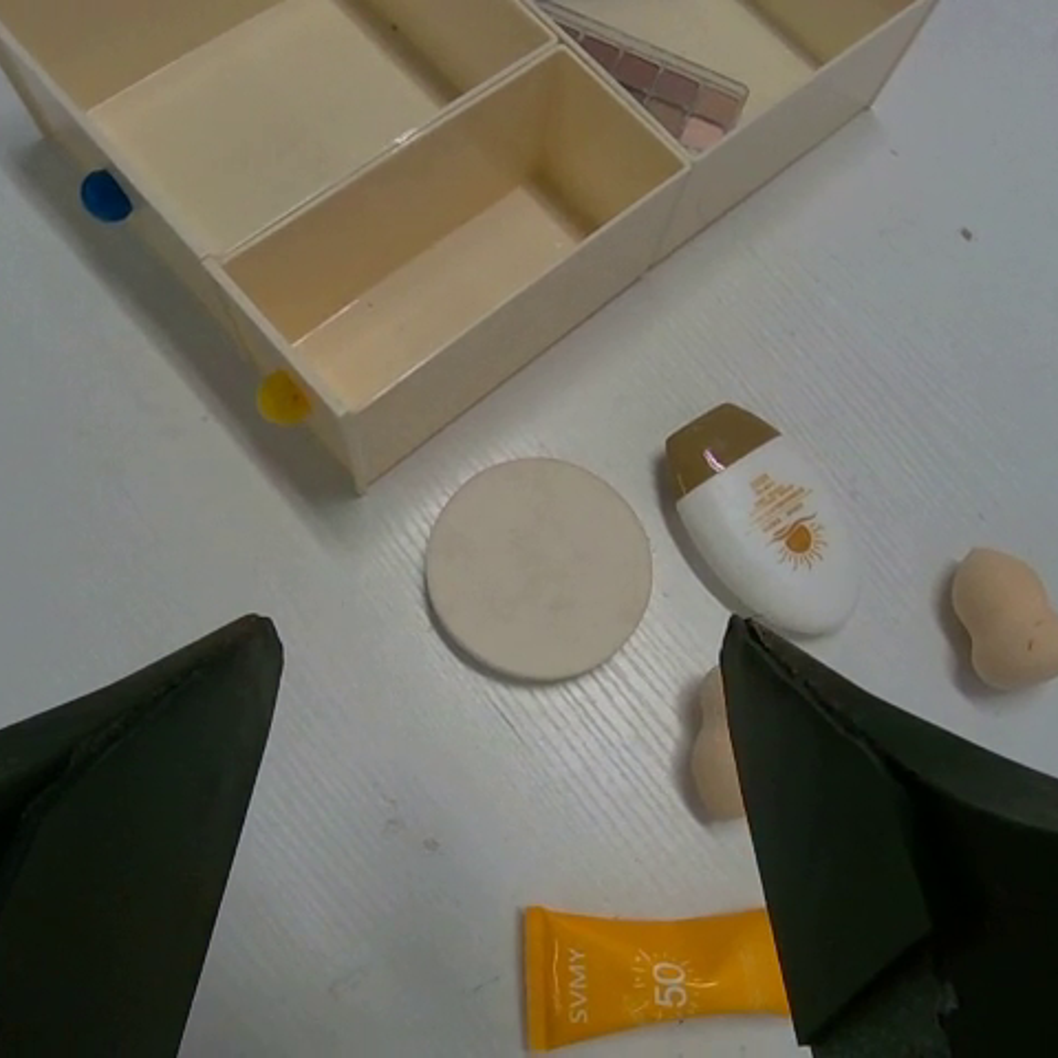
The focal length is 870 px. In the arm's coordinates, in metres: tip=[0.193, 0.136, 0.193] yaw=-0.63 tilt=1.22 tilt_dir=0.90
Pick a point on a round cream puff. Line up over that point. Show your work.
Round cream puff: at (538, 567)
Going straight down, the gripper lands at: (464, 746)
Gap right in the image: about 0.026 m
Gap up in the image: about 0.067 m
Image right, in the arm's axes = (cos(yaw), sin(yaw)) = (cos(-0.63), sin(-0.63)) = (0.808, -0.589)
Image up, in the arm's axes = (-sin(yaw), cos(yaw)) = (0.589, 0.808)
Move = gap right * image right + gap up * image up = 0.026 * (0.808, -0.589) + 0.067 * (0.589, 0.808) = (0.060, 0.039) m
New position = tip + move = (0.193, 0.136) + (0.060, 0.039) = (0.253, 0.175) m
Distance to move = sqrt(0.060^2 + 0.039^2) = 0.072 m
Already lined up (within 0.02 m)? 0.072 >= 0.02, so no
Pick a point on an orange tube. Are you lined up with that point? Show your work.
Orange tube: at (657, 975)
Going straight down, the gripper lands at: (464, 746)
Gap right in the image: about 0.065 m
Gap up in the image: about -0.075 m
Image right, in the arm's axes = (cos(yaw), sin(yaw)) = (cos(-0.63), sin(-0.63)) = (0.808, -0.589)
Image up, in the arm's axes = (-sin(yaw), cos(yaw)) = (0.589, 0.808)
Move = gap right * image right + gap up * image up = 0.065 * (0.808, -0.589) + (-0.075) * (0.589, 0.808) = (0.008, -0.099) m
New position = tip + move = (0.193, 0.136) + (0.008, -0.099) = (0.201, 0.037) m
Distance to move = sqrt(0.008^2 + (-0.099)^2) = 0.099 m
Lined up (within 0.02 m)? 0.099 >= 0.02, so no
